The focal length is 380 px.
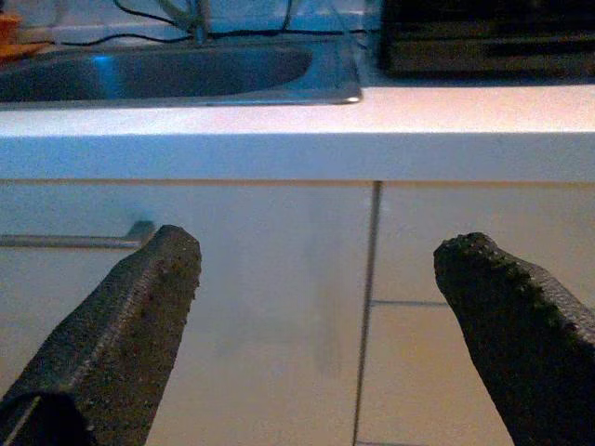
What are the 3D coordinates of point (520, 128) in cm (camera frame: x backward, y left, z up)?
(-23.7, -14.4, 5.8)

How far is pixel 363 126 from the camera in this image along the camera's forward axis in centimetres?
25.4

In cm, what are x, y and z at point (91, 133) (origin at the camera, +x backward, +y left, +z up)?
(-26.7, 14.6, 6.1)

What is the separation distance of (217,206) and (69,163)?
0.370 ft

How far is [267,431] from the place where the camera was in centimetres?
49.3

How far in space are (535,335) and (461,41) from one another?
336 millimetres

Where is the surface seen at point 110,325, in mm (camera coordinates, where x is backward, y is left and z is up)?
(-61, 30, -18)

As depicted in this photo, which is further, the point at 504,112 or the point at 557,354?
the point at 504,112

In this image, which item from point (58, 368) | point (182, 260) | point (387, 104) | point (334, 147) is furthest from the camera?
point (387, 104)

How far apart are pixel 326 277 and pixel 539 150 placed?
0.187 m

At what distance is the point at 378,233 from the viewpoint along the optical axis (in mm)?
304

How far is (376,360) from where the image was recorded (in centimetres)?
39.1

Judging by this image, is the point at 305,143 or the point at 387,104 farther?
the point at 387,104

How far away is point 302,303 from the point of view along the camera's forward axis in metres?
0.352

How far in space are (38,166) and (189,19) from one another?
0.479 meters

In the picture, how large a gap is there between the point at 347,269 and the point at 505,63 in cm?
23.3

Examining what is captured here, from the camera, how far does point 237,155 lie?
0.855ft

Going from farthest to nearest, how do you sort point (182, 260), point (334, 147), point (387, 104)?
1. point (387, 104)
2. point (334, 147)
3. point (182, 260)

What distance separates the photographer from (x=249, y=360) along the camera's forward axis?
1.339ft

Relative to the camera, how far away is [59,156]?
275 millimetres

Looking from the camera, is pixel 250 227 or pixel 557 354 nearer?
pixel 557 354

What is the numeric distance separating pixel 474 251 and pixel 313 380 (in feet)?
1.238

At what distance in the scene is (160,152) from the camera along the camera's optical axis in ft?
0.867
